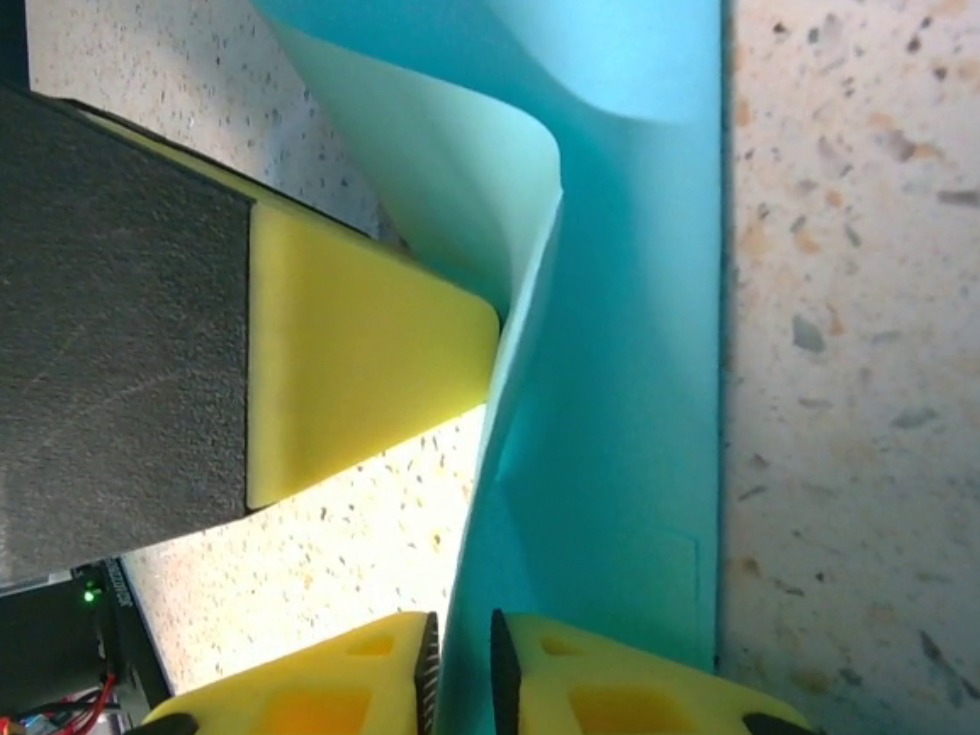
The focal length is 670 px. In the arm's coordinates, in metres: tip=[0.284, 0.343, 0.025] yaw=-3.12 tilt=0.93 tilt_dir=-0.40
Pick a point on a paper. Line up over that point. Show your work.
Paper: at (478, 97)
Going straight down, the gripper lands at: (467, 643)
Gap right in the image ~ -0.008 m
Gap up in the image ~ 0.077 m
Image right, in the arm's axes = (cos(yaw), sin(yaw)) = (cos(-3.12), sin(-3.12)) = (-1.000, -0.022)
Image up, in the arm's axes = (-sin(yaw), cos(yaw)) = (0.022, -1.000)
Move = gap right * image right + gap up * image up = -0.008 * (-1.000, -0.022) + 0.077 * (0.022, -1.000) = (0.010, -0.077) m
New position = tip + move = (0.284, 0.343) + (0.010, -0.077) = (0.294, 0.266) m
Distance to move = sqrt(0.010**2 + (-0.077)**2) = 0.078 m
Already lined up (within 0.02 m)? 0.078 >= 0.02, so no
